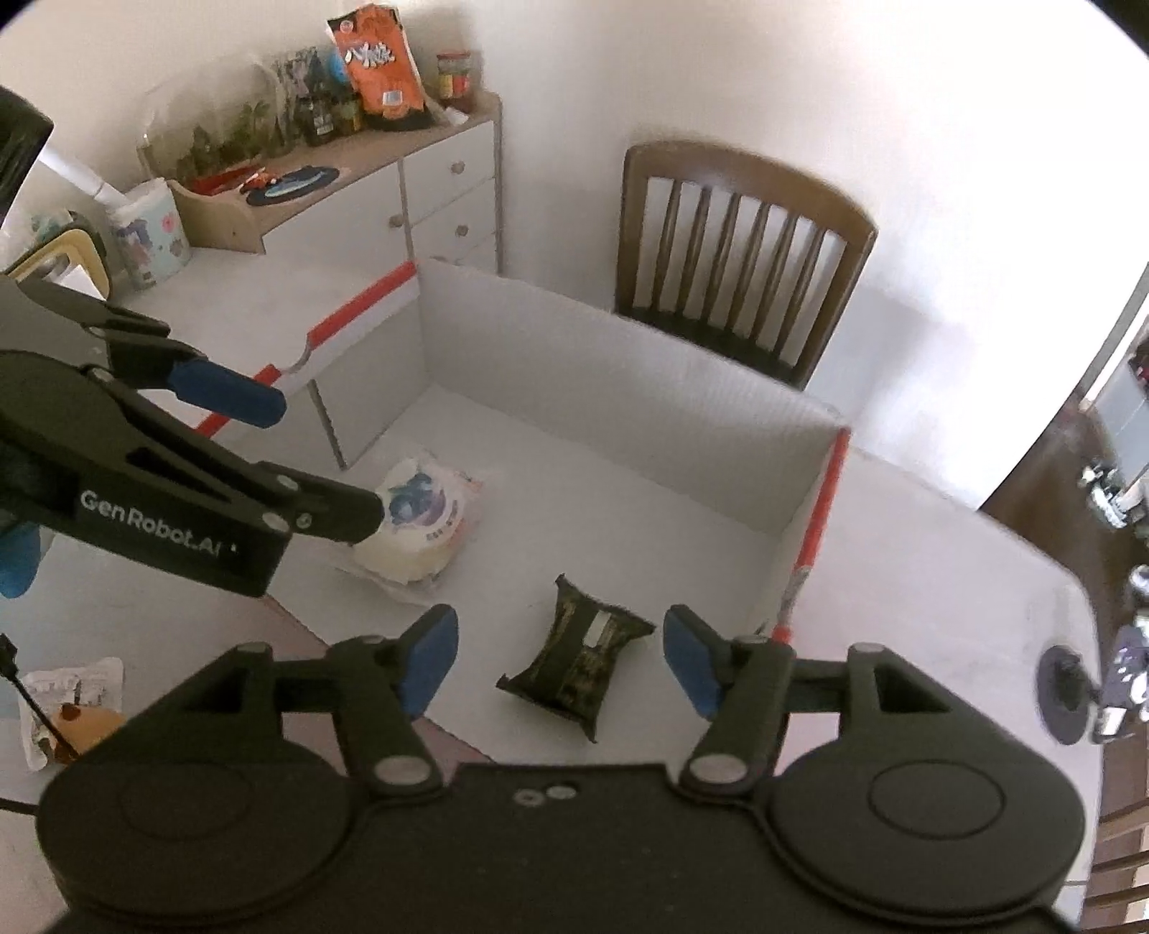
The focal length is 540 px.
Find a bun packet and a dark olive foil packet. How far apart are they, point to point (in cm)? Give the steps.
Bun packet: pixel (416, 525), depth ≈ 26.7 cm
Dark olive foil packet: pixel (579, 658), depth ≈ 24.1 cm
Gap in the image plane ≈ 10.2 cm
Depth gap = 26.7 - 24.1 = 2.6 cm
Total distance = √(gap in the image plane² + depth gap²) = √(10.2² + 2.6²) = 10.5 cm
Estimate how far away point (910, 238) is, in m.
0.716
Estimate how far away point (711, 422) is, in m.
0.282
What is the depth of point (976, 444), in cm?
92.3
